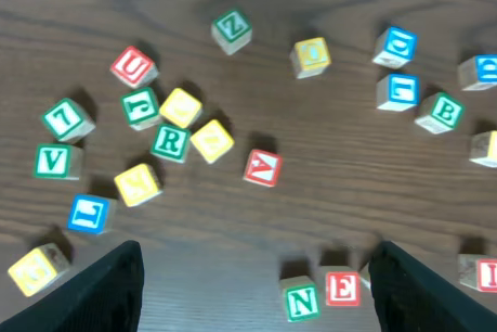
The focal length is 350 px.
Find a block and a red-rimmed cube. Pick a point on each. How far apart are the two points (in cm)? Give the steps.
Block: pixel (41, 266), depth: about 30.1 cm
Red-rimmed cube: pixel (133, 67), depth: about 33.6 cm
Offset across the image: about 19.0 cm
Depth offset = 33.6 - 30.1 = 3.5 cm
Distance = sqrt(offset across the image^2 + depth offset^2) = sqrt(19.0^2 + 3.5^2) = 19.3 cm
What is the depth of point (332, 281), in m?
0.321
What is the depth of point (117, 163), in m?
0.350
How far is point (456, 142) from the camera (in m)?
0.383
